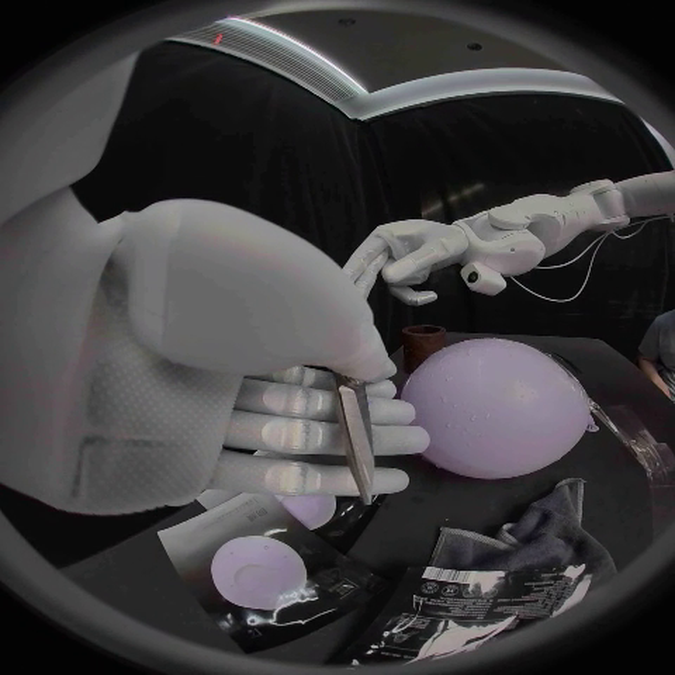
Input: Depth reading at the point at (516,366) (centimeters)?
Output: approximately 13.4 cm
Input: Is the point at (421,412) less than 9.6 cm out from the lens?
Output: no
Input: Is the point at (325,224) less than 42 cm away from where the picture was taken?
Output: no
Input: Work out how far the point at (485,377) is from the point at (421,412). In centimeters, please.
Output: approximately 5.6 cm
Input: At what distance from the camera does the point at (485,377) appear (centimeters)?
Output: approximately 13.8 cm
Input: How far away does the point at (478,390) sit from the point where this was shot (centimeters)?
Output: approximately 13.6 cm
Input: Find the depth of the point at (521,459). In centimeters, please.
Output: approximately 11.3 cm
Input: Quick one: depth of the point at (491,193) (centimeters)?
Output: approximately 79.7 cm
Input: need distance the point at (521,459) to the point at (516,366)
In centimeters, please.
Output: approximately 8.1 cm
